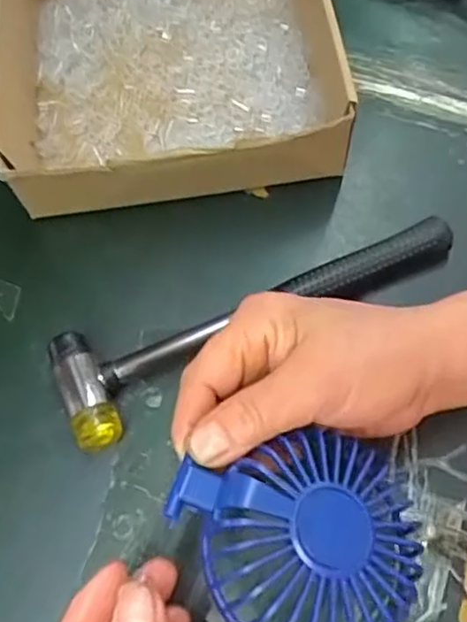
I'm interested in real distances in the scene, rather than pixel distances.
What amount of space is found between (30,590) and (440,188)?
32.1 centimetres

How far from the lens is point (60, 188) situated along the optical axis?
0.356 metres

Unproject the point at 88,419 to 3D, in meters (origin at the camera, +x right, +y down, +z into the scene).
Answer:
(-0.073, 0.055, 0.335)

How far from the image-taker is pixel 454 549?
326 mm

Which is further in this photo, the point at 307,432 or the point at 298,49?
the point at 298,49

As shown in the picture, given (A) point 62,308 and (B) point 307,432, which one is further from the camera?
(A) point 62,308

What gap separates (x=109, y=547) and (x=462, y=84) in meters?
0.363

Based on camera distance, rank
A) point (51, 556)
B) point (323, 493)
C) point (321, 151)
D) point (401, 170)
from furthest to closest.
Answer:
point (401, 170) > point (321, 151) > point (51, 556) > point (323, 493)

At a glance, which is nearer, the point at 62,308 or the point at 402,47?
the point at 62,308

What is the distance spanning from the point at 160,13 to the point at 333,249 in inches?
8.24

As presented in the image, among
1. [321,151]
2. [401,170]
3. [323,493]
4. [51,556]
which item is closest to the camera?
[323,493]

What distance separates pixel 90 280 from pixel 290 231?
0.125 metres

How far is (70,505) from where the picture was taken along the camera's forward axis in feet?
1.112

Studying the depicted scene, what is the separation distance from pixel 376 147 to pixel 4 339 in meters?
0.259

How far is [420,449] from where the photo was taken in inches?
13.80

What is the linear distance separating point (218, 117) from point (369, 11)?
0.153 metres

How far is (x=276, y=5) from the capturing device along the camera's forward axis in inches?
17.48

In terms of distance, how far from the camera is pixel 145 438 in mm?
352

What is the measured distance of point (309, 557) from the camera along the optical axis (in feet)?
0.815

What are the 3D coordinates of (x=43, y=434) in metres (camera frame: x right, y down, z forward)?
(-0.101, 0.066, 0.354)

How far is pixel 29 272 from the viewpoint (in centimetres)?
38.9

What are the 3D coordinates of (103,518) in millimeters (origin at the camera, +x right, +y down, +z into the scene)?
(-65, 104, 336)

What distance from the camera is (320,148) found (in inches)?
14.50
